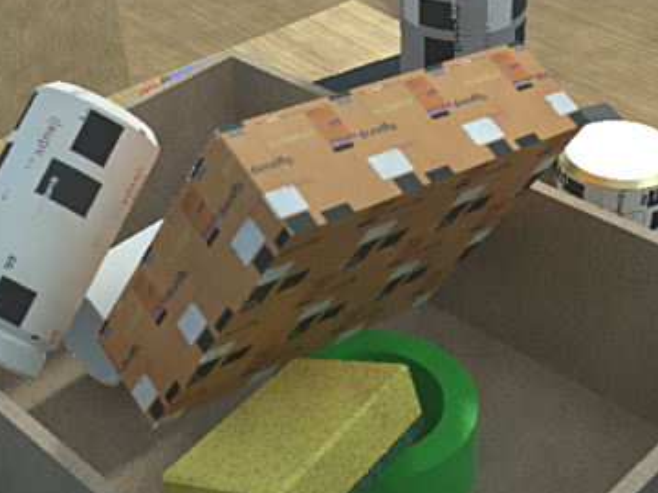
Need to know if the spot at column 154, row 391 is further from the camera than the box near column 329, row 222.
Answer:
Yes
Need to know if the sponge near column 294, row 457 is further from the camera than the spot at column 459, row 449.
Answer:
No
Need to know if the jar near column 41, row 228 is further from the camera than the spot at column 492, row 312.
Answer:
No
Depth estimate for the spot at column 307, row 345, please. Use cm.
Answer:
Around 63.5 cm
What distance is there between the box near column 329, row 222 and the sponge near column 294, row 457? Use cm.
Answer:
Around 10.8 cm
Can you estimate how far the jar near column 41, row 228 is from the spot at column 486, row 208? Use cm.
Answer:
Around 22.1 cm
